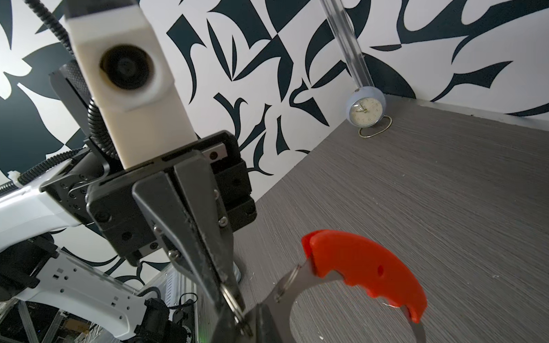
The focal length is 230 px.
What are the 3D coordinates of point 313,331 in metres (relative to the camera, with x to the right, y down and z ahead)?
(0.063, 0.247, 0.374)

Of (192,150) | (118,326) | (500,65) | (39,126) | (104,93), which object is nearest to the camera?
(104,93)

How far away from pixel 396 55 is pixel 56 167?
0.69 m

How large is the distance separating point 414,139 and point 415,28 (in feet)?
0.68

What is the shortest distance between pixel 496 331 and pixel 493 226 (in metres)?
0.13

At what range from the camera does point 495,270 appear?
31.5 centimetres

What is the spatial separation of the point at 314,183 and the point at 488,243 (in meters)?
0.34

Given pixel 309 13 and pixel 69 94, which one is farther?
pixel 309 13

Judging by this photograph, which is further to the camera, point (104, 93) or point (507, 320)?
point (507, 320)

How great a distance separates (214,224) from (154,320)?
1.529 ft

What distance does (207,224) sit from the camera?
11.0 centimetres

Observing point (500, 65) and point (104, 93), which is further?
point (500, 65)

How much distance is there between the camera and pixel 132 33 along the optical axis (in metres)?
0.09

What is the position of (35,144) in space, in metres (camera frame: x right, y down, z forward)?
(-0.596, -0.064, 0.511)

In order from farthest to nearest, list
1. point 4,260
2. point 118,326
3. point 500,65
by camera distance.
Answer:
point 500,65 → point 118,326 → point 4,260

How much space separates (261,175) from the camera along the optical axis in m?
0.77

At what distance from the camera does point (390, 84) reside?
2.237ft

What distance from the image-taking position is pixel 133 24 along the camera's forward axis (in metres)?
0.09

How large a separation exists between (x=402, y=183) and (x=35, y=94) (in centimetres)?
81.6

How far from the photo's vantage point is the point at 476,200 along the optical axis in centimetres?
38.0

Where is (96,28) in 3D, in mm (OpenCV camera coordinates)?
(-69, -52, 84)

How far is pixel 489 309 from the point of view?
29.3 cm

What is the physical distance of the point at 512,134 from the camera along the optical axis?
418 millimetres
